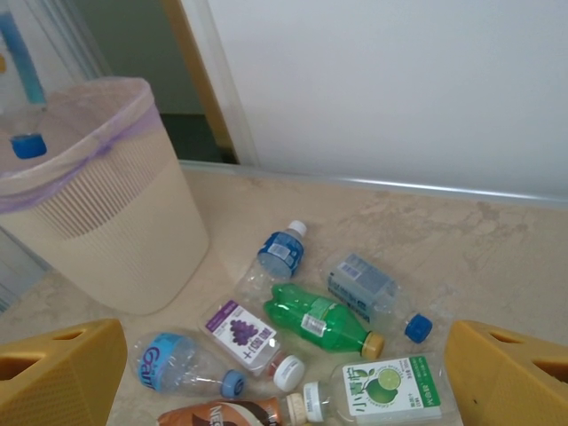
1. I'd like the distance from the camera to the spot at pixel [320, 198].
0.689 m
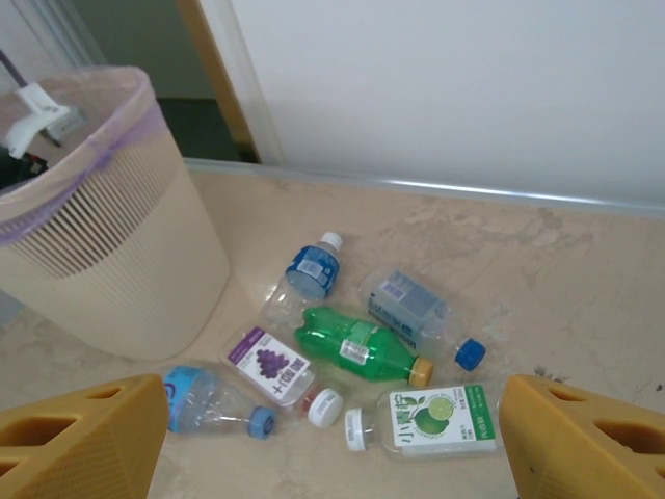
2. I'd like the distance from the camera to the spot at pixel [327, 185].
0.739 m
